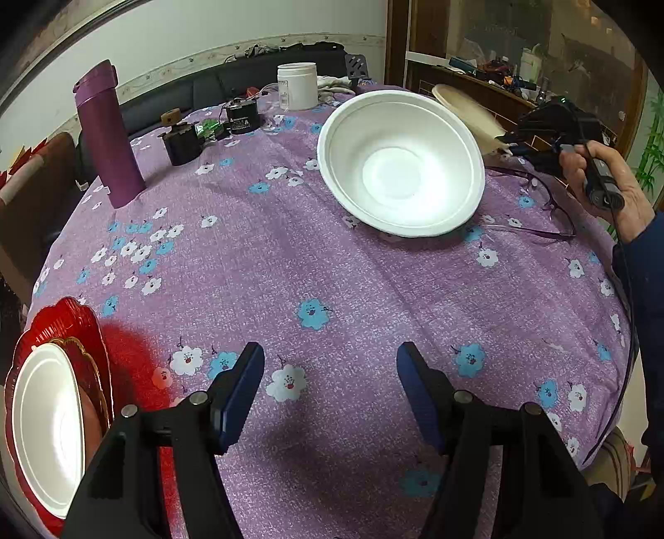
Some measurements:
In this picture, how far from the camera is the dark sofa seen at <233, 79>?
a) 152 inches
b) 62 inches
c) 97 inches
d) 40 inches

d) 40 inches

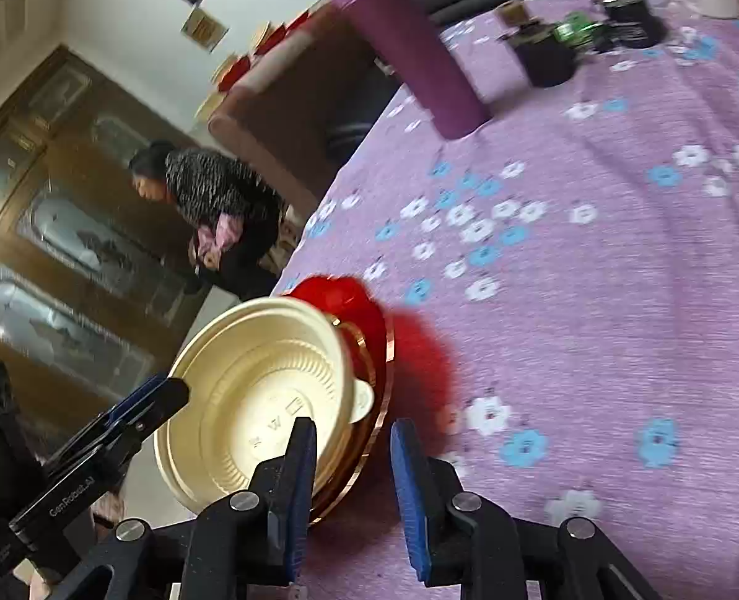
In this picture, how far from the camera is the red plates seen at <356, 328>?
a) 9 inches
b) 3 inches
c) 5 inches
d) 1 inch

a) 9 inches

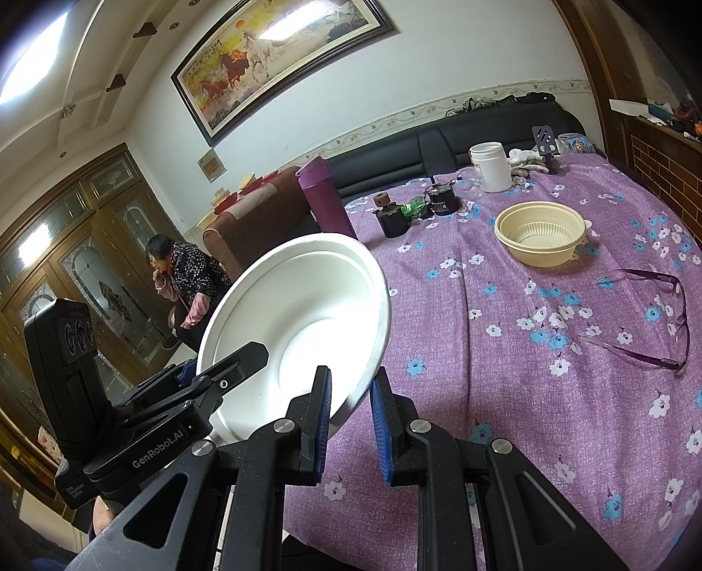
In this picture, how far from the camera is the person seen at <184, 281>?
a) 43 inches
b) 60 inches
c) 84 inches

b) 60 inches

